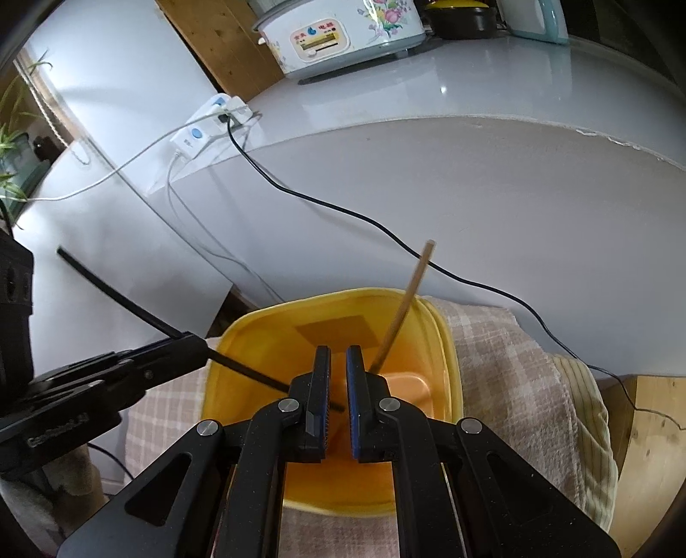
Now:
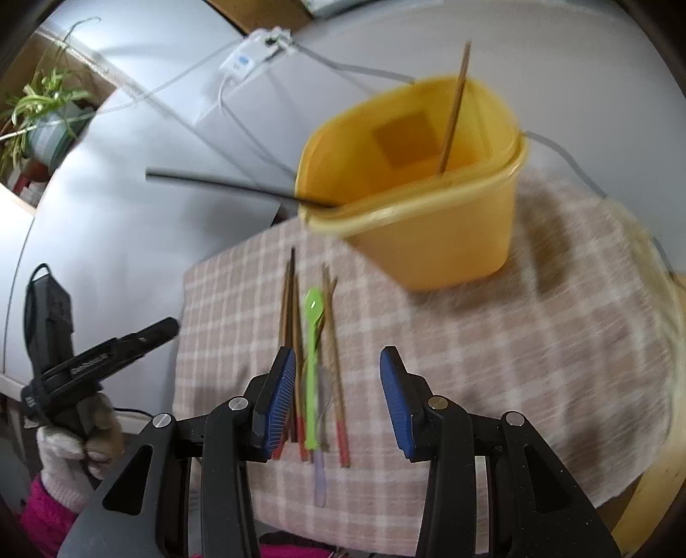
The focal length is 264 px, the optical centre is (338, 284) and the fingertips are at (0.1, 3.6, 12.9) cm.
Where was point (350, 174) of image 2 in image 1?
[276, 356]
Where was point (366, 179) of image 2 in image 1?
[291, 361]
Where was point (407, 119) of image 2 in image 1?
[340, 320]
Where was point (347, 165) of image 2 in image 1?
[272, 348]
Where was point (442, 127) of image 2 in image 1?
[383, 330]
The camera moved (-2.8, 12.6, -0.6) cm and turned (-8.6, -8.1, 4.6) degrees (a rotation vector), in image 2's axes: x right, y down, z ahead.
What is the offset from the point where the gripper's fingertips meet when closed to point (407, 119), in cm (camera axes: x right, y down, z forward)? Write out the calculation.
In image 1: (340, 320)
Lens distortion: too large to triangulate
Depth by eye ≈ 17.1 cm
Right of the camera ≈ 5.4 cm
Down from the camera ≈ -12.9 cm
Offset = (right, down, depth) - fingertips = (5.4, -12.9, 17.1) - (0.1, 3.6, 12.9) = (5.3, -16.5, 4.2) cm
Between the fingers? no
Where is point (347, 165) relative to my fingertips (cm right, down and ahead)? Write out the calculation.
In image 1: (272, 348)
Lens distortion: too large to triangulate
Depth by eye ≈ 19.8 cm
Right of the camera ≈ 0.8 cm
Down from the camera ≈ -9.6 cm
Offset = (right, down, depth) - fingertips = (0.8, -9.6, 19.8) - (0.1, 3.6, 12.9) = (0.7, -13.2, 6.9) cm
Between the fingers? no
